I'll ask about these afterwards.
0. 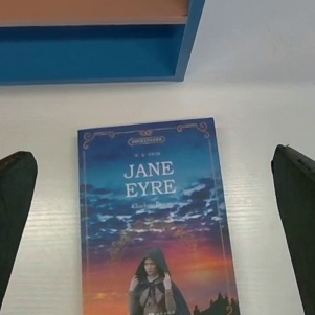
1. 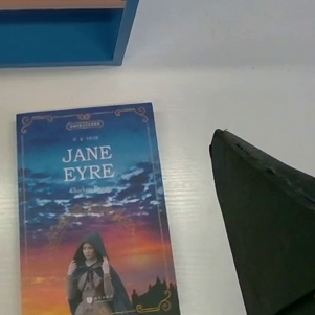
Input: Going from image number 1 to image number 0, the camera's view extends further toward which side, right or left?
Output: Left.
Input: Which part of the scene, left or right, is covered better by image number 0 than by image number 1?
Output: Left.
